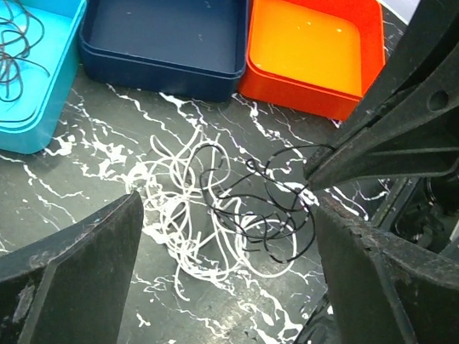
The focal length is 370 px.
> Tell me whether the jaws would still fall short of the dark blue tray at <164, 30> once pushed 240 mm along their axis. (Y/N)
Y
> how much distance between gripper fingers and the light blue tray at <8, 134>
Tell me briefly.
Distance is 281 mm.
> how far the orange tray at <314, 60> from gripper fingers
Tell me briefly.
About 424 mm straight-line.
